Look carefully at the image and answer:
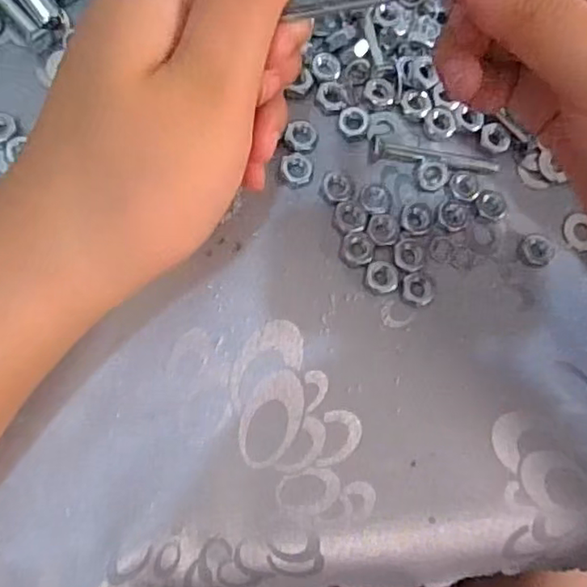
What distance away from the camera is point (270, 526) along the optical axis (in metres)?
0.21

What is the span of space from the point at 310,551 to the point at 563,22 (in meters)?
0.19

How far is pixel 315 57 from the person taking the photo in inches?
9.87

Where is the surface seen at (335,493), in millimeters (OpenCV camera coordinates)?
(16, 74, 218)

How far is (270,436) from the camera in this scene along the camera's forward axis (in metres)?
0.22

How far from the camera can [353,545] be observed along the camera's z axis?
217mm

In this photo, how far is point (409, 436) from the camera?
0.743ft

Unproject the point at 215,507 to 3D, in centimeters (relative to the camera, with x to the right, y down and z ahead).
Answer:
(-2.8, 7.6, 21.0)

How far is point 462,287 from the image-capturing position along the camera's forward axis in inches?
9.61

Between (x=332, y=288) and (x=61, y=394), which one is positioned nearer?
(x=61, y=394)

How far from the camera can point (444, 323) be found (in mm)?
239

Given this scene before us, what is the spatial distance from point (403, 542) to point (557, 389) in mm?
87

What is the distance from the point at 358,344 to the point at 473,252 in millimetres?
64

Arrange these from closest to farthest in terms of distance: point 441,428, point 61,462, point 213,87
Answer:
point 213,87, point 61,462, point 441,428

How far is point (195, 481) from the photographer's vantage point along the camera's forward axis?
0.693 ft

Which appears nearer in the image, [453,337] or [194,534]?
[194,534]

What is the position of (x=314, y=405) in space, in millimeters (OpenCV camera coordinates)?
(8, 42, 224)

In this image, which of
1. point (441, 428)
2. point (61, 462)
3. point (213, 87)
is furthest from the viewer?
point (441, 428)

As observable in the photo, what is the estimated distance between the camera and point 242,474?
0.704ft

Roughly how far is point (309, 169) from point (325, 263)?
39 mm

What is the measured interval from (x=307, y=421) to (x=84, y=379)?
8.3 cm

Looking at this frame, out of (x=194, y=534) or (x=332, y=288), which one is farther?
(x=332, y=288)
